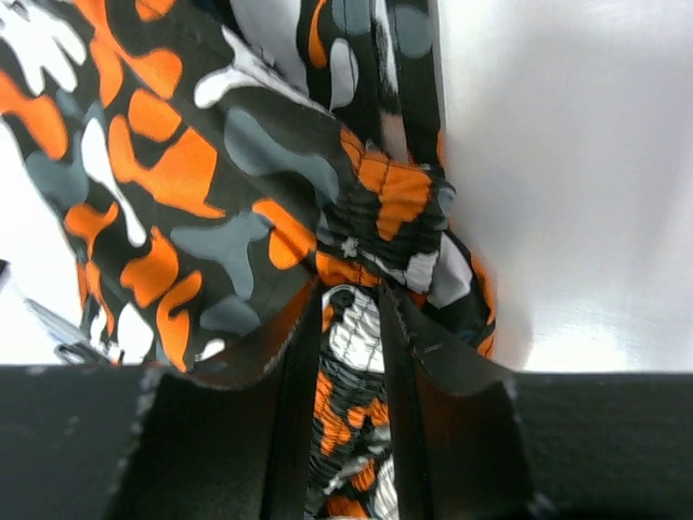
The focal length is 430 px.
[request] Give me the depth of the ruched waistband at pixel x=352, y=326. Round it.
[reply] About 14 centimeters
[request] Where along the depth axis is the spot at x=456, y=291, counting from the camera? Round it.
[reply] About 13 centimeters
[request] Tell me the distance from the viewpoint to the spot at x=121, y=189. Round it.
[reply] About 20 centimeters
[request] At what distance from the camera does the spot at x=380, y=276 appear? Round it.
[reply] About 13 centimeters
